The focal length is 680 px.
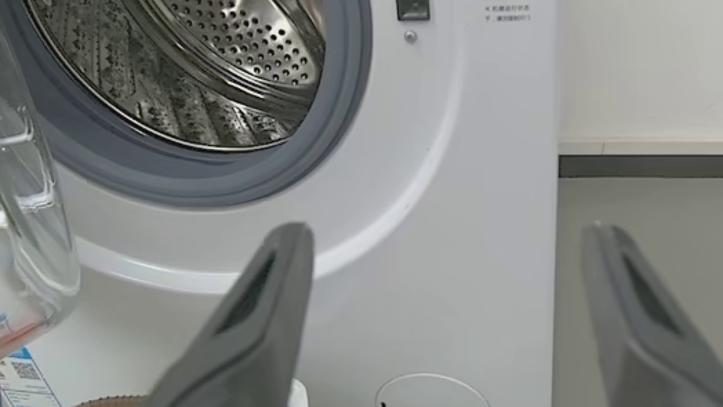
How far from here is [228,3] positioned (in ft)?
2.96

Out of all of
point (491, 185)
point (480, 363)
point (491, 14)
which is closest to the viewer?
point (491, 14)

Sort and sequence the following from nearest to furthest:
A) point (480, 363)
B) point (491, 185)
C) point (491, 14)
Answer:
1. point (491, 14)
2. point (491, 185)
3. point (480, 363)

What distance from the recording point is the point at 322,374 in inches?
25.89

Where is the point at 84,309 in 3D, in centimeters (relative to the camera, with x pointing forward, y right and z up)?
(67.9, -26.2, -10.1)

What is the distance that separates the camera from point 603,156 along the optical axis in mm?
1106

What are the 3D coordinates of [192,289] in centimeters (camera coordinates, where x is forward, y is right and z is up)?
(63.4, -15.1, -7.6)

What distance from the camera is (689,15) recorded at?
3.162ft

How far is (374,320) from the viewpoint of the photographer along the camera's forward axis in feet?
1.99

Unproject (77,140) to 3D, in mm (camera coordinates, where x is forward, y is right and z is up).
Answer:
(608, -240, 55)

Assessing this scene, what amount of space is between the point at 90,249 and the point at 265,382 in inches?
23.59

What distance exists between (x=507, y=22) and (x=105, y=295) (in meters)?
0.45

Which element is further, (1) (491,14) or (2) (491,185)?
(2) (491,185)

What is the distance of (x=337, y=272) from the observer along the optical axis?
1.907ft

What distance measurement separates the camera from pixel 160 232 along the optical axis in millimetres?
626

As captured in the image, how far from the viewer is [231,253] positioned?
0.62m

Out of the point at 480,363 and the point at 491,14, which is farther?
the point at 480,363

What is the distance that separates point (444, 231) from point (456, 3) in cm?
17.7

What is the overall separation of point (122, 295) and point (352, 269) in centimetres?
23.1

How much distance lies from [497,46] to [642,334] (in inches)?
14.98

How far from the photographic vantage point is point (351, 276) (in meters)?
0.58

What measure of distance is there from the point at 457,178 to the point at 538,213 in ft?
0.22
